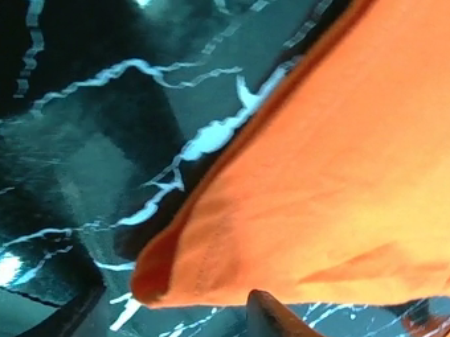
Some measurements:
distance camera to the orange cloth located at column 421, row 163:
6.4 inches
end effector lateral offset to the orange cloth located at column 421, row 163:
Right by 3.1 inches
